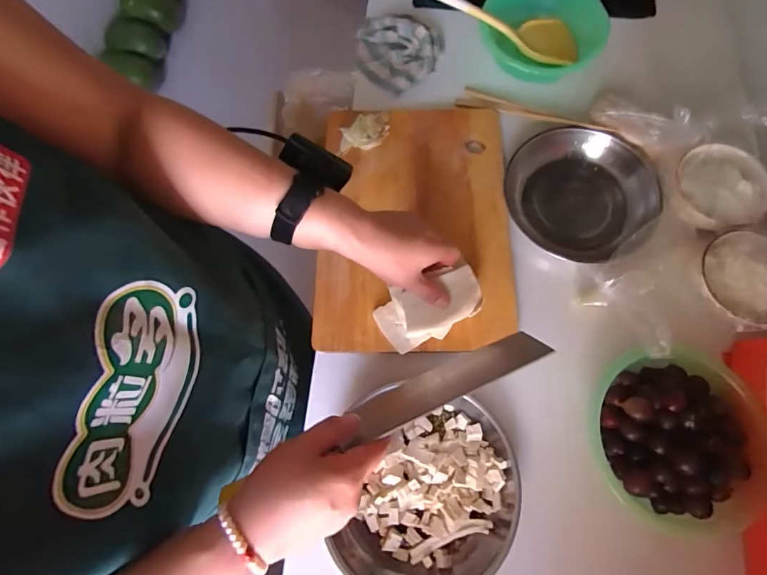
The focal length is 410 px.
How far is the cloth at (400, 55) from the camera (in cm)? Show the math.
Opposite edges: (356, 50), (444, 50)
True size ≈ 13.8 cm
Apparent size = 444 - 356 = 88 px
Depth = focal length · true size / apparent size = 410 · 13.8 / 88 = 64.3 cm
